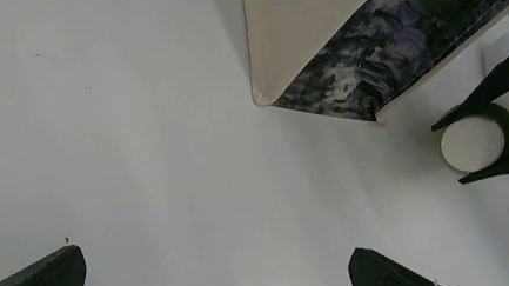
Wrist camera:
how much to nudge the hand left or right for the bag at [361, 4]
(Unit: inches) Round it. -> Looks like 4 inches right.
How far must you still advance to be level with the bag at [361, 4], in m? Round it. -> I'd say 0.23 metres.
